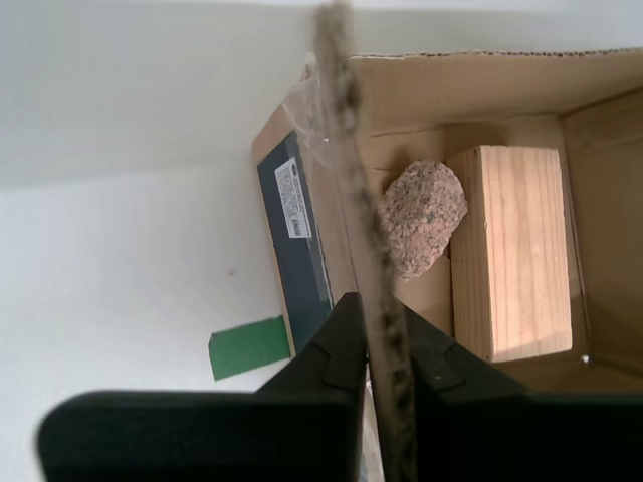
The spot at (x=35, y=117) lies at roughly 18.2 cm from the camera.
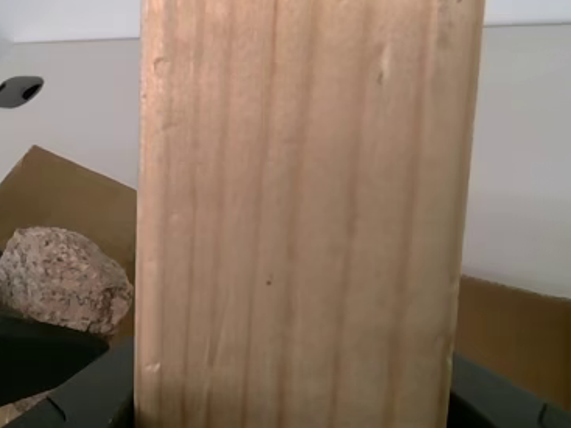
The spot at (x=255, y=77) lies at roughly 6.7 cm from the camera.
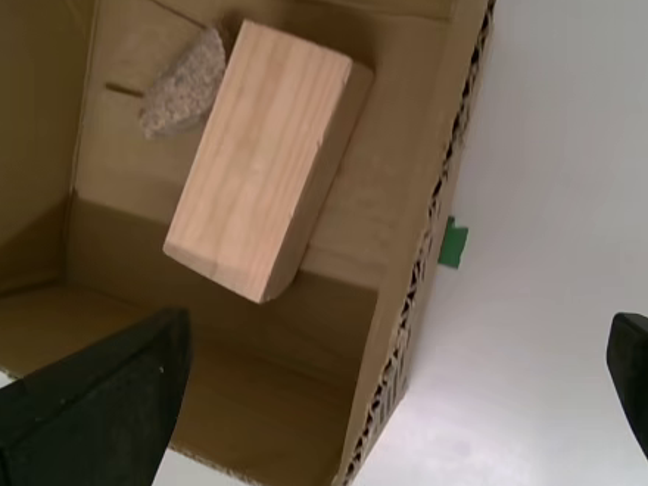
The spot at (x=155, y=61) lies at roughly 33.6 cm from the camera.
